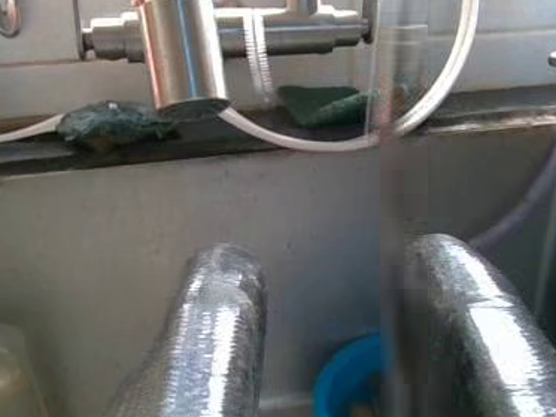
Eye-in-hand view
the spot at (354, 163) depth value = 16.1 inches
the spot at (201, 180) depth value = 15.4 inches
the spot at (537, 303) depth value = 18.6 inches
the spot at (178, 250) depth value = 16.0 inches
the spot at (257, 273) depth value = 3.4 inches
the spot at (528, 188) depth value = 17.2 inches
